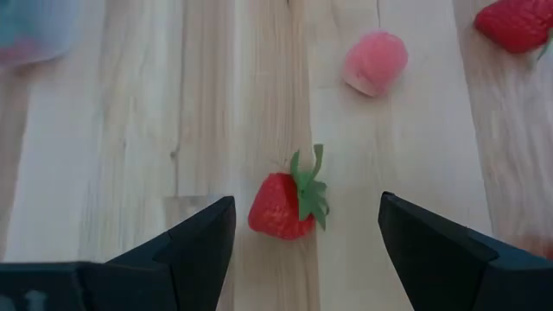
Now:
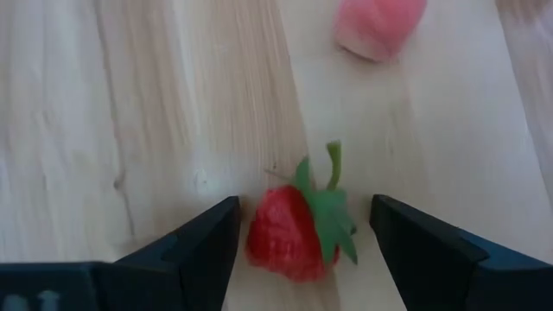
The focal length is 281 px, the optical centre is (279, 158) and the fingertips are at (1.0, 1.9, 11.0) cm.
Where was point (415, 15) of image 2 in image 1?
[395, 66]
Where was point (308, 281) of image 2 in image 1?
[291, 239]
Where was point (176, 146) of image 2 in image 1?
[219, 135]
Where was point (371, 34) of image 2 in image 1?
[364, 76]
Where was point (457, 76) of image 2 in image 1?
[429, 115]
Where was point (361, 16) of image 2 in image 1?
[358, 63]
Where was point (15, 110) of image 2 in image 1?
[116, 93]
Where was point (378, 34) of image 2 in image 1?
[368, 75]
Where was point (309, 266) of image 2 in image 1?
[290, 230]
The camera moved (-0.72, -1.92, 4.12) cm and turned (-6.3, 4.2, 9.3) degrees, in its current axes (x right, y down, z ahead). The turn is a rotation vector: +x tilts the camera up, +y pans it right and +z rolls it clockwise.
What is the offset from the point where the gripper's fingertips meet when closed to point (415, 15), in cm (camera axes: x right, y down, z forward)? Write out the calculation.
Same point in image 1: (395, 66)
Lens distortion: small
With the camera's turn undone = (395, 66) rotated by (6.3, -4.2, -9.3) degrees = (357, 17)
Parallax in x = 357 - 415 = -58 px
Pixels from centre = 357 - 279 = 78 px
Depth = (focal length * move right - pixels from centre * move ahead) / parallax = (281 * (-0.72) - 78 * 4.12) / (-58) = (-202.32 - 321.36) / (-58) = -523.68 / (-58) = 9.0 cm
Right of the camera = (x - centre x) * depth / focal length = (415 - 279) * 9.0 / 281 = 4.4 cm
Down from the camera = (y - centre y) * depth / focal length = (15 - 158) * 9.0 / 281 = -4.6 cm
From the fingertips = (right, down, depth) - fingertips = (4.4, -4.6, 9.0) - (1.0, 1.9, 11.0) = (3.4, -6.5, -2.0) cm
Is that point where the fingertips would close? no
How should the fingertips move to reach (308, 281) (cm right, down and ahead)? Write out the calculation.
Same point in image 1: (291, 239)
Lens distortion: small
With the camera's turn undone = (291, 239) rotated by (6.3, -4.2, -9.3) degrees = (281, 205)
Parallax in y = 205 - 281 = -76 px
Pixels from centre = 205 - 158 = 47 px
Depth = (focal length * move down - pixels from centre * move ahead) / parallax = (281 * (-1.92) - 47 * 4.12) / (-76) = (-539.52 - 193.64) / (-76) = -733.16 / (-76) = 9.6 cm
Right of the camera = (x - centre x) * depth / focal length = (308 - 279) * 9.6 / 281 = 1.0 cm
Down from the camera = (y - centre y) * depth / focal length = (281 - 158) * 9.6 / 281 = 4.2 cm
From the fingertips = (right, down, depth) - fingertips = (1.0, 4.2, 9.6) - (1.0, 1.9, 11.0) = (0.0, 2.3, -1.4) cm
Is that point where the fingertips would close? maybe
